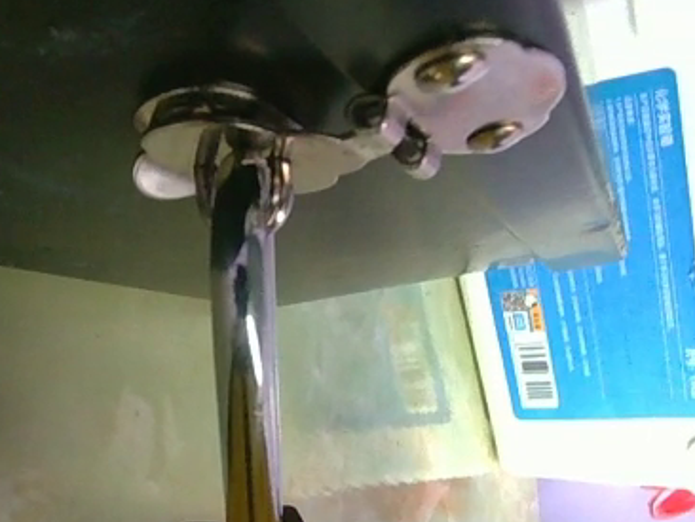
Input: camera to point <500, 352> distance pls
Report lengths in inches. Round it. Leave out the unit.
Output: 17
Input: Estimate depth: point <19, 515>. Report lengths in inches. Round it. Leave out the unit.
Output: 5
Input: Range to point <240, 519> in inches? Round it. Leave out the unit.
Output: 3
